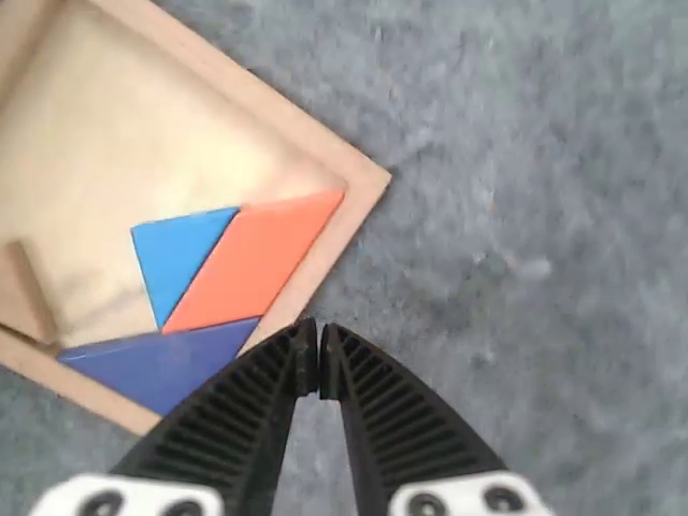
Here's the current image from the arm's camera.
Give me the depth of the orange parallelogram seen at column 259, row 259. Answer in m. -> Depth: 0.159 m.
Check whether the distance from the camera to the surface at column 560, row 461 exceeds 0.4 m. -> nope
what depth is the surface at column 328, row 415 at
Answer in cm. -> It's roughly 18.2 cm from the lens.
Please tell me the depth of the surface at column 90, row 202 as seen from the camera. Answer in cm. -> About 15.8 cm from the camera.
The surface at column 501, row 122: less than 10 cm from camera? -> nope
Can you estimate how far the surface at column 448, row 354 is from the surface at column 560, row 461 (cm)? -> They're about 6.8 cm apart.
